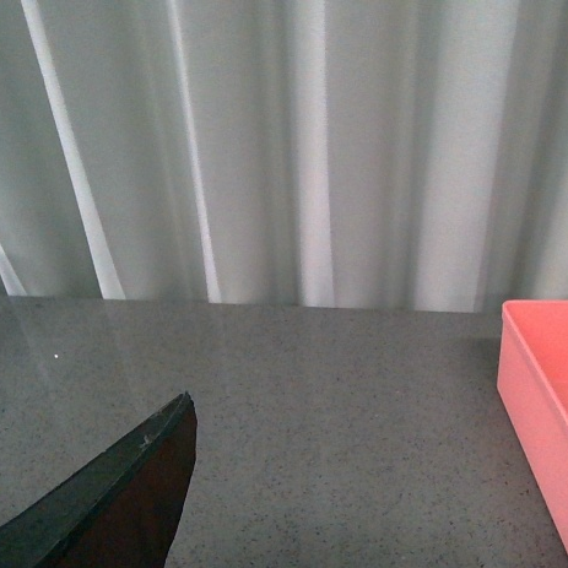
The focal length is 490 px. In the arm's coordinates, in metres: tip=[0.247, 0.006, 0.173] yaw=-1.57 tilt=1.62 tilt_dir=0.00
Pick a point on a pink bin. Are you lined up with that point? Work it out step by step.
Pink bin: at (558, 466)
Where the gripper would land if lowered vertically: below the picture
Offset right in the picture ≈ 0.151 m
Offset up in the picture ≈ 0.200 m
Picture right, in the arm's axes = (cos(yaw), sin(yaw)) = (cos(-1.57), sin(-1.57)) = (0.001, -1.000)
Picture up, in the arm's axes = (-sin(yaw), cos(yaw)) = (1.000, 0.001)
Move = offset right × picture right + offset up × picture up = 0.151 × (0.001, -1.000) + 0.200 × (1.000, 0.001) = (0.200, -0.151) m
Goal = tip + move = (0.247, 0.006) + (0.200, -0.151) = (0.447, -0.145) m
Distance to move = √(0.200² + (-0.151)²) = 0.251 m
Lined up (within 0.02 m)? 0.251 ≥ 0.02, so no
